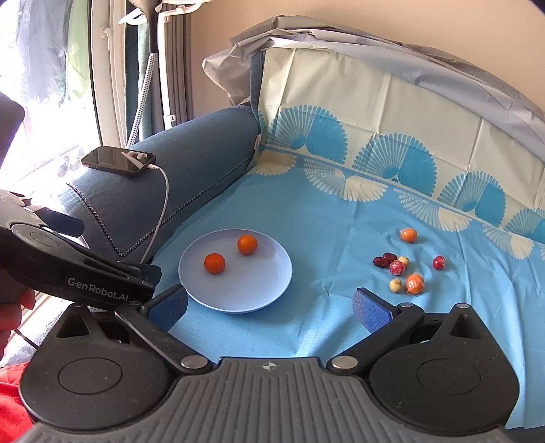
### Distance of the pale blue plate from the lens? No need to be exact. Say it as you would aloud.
forty-four centimetres

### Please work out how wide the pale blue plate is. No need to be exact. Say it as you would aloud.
twenty centimetres

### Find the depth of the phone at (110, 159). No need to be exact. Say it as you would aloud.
forty-three centimetres

